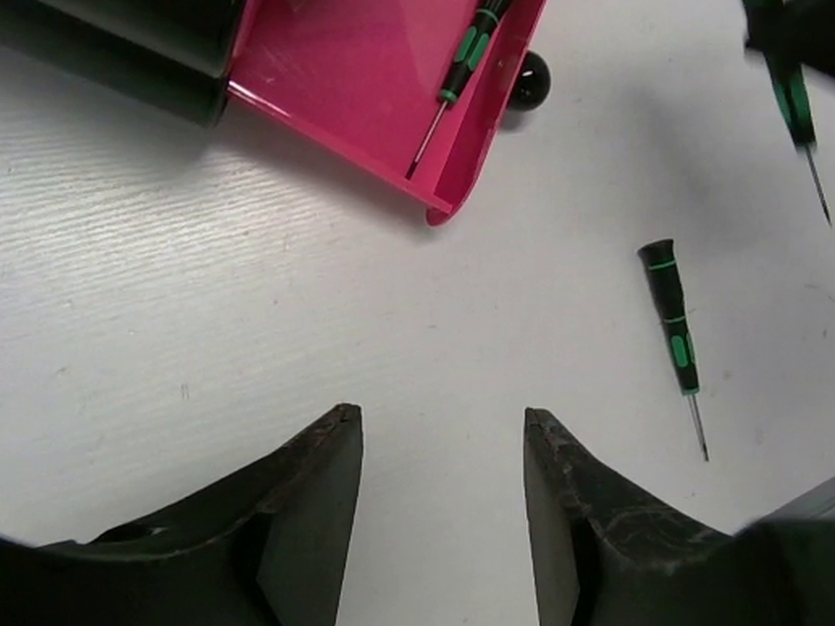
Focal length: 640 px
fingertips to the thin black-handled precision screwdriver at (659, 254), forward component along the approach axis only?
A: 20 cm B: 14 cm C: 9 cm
A
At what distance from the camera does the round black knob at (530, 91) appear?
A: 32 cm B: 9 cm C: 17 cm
A
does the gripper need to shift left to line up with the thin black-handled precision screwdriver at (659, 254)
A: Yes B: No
B
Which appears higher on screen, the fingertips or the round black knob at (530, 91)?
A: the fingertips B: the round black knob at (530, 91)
B
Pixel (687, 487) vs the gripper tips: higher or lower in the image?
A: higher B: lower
B
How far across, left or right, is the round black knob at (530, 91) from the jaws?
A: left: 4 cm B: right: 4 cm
B
